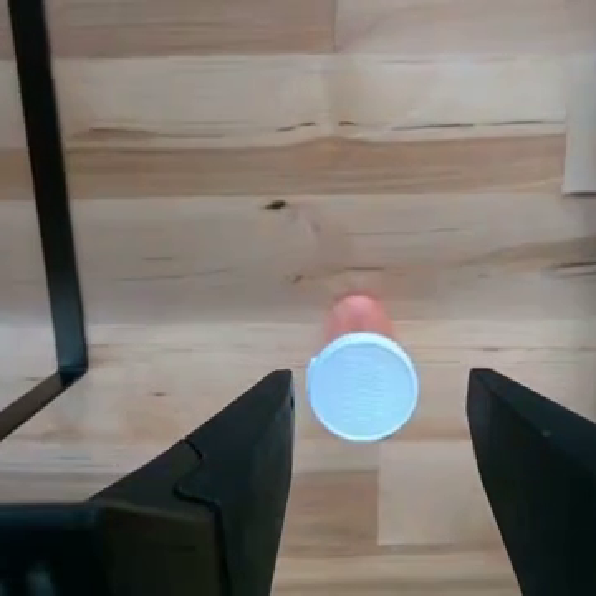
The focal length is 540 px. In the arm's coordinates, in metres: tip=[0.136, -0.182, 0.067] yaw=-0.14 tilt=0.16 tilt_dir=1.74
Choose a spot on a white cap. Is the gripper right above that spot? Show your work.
White cap: pixel (361, 384)
Spot straight below the gripper: (388, 368)
Gap right in the image ≈ -0.006 m
Gap up in the image ≈ -0.005 m
Image right, in the arm's axes = (cos(yaw), sin(yaw)) = (cos(-0.14), sin(-0.14)) = (0.990, -0.140)
Image up, in the arm's axes = (-sin(yaw), cos(yaw)) = (0.140, 0.990)
Move = gap right · image right + gap up · image up = -0.006 · (0.990, -0.140) + (-0.005) · (0.140, 0.990) = (-0.007, -0.004) m
Goal = tip + move = (0.136, -0.182) + (-0.007, -0.004) = (0.129, -0.186) m
Length of the move = √((-0.007)² + (-0.004)²) = 0.008 m
Lined up (within 0.02 m)? 0.008 < 0.02, so yes
